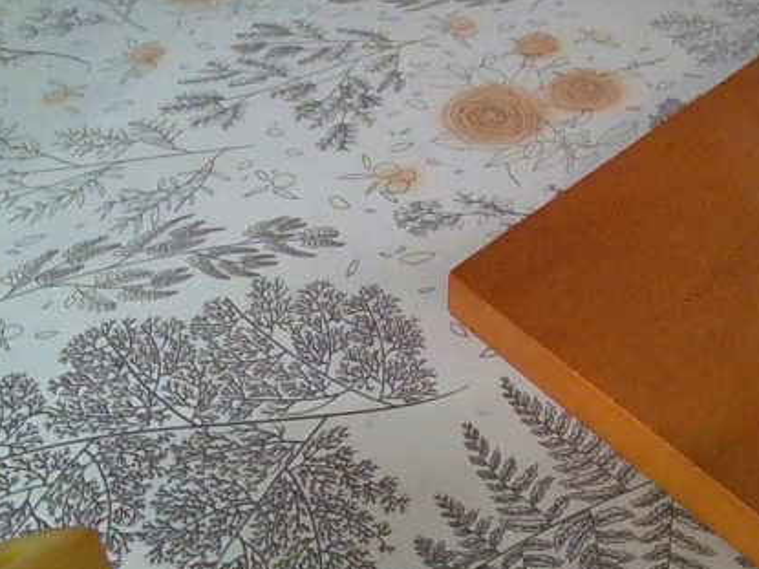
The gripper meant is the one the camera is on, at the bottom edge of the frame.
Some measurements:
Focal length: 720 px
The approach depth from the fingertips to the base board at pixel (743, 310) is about 10.3 cm.
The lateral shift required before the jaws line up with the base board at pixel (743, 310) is 7.8 cm to the right.
